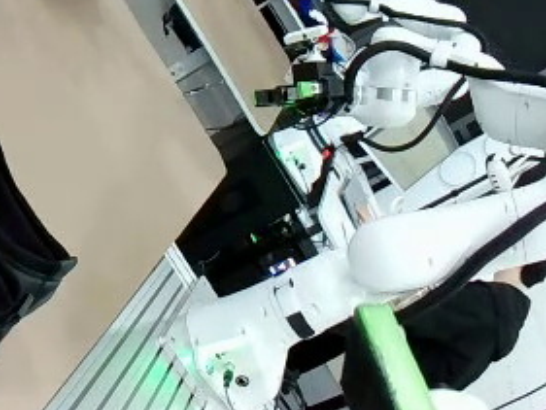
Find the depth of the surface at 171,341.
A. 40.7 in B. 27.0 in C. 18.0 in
A
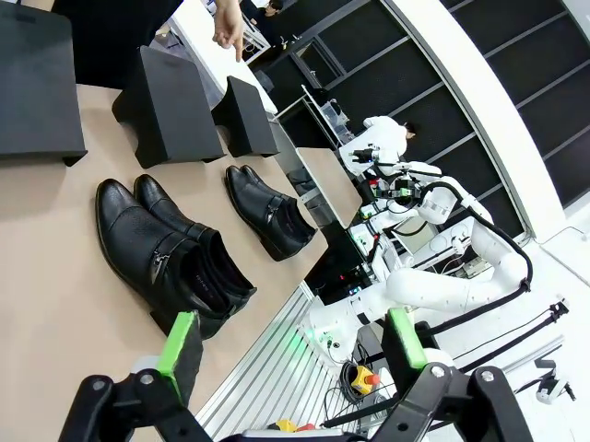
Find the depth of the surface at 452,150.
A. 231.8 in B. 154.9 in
B
